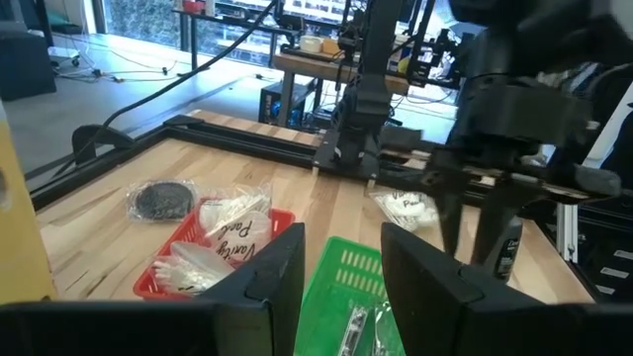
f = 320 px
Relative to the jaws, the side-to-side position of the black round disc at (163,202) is 22.6 centimetres to the left.
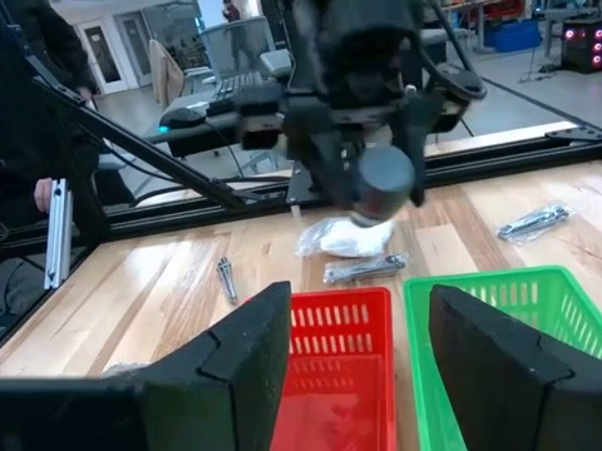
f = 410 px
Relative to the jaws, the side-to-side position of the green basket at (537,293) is 14.4 centimetres to the right.
